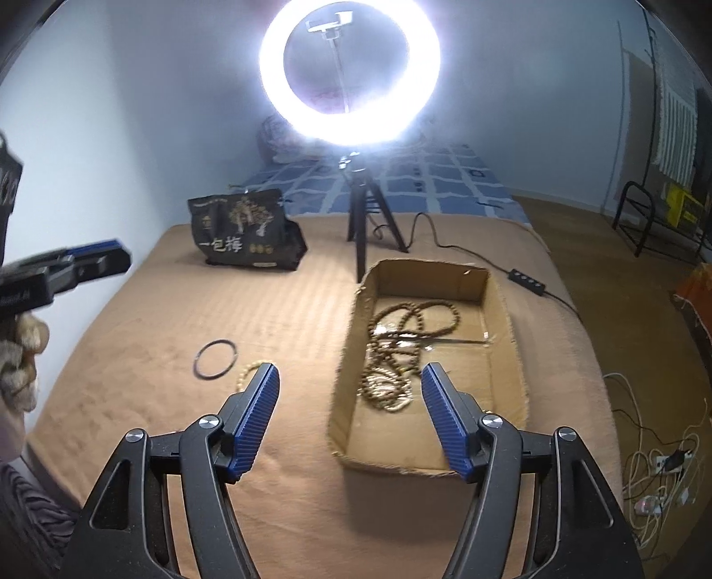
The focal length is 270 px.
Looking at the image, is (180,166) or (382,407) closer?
(382,407)

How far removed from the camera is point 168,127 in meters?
0.57

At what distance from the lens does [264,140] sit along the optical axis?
3.395 ft

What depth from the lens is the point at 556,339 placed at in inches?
12.05

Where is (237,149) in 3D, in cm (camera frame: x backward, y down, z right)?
(-93.9, -59.9, -46.3)

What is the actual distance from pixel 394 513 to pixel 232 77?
1.34m

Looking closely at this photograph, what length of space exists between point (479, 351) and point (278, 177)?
3.146 feet

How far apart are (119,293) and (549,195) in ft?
7.13

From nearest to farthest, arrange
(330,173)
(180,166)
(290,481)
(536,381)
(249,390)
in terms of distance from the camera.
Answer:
(249,390), (290,481), (536,381), (180,166), (330,173)

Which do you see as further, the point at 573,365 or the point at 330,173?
the point at 330,173

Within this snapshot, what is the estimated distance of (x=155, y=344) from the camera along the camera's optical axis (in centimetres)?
37.3

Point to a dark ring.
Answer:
(215, 359)

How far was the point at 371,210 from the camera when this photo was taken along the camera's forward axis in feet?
2.16

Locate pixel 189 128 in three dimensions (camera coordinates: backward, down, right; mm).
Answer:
(-661, -549, -527)

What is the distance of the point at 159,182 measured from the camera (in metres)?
0.60

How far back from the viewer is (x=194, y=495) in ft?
0.14

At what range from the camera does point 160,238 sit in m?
0.65

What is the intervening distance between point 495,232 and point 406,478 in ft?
1.66
